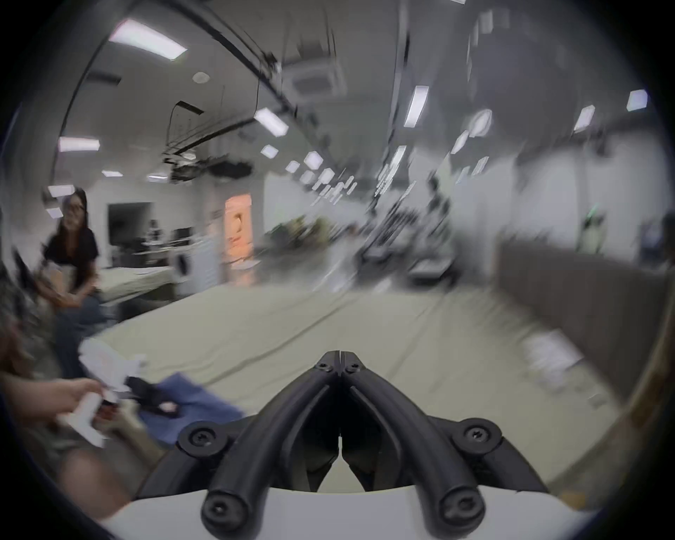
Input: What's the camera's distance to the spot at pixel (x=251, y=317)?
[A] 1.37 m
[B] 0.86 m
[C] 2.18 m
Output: B
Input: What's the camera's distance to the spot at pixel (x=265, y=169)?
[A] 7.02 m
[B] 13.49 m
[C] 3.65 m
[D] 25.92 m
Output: A
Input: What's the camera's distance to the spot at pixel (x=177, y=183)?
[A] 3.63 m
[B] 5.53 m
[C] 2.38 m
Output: B
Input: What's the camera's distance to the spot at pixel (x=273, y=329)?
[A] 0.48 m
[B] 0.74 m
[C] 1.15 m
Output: B
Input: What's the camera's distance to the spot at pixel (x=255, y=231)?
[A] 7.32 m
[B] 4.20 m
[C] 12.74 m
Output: A
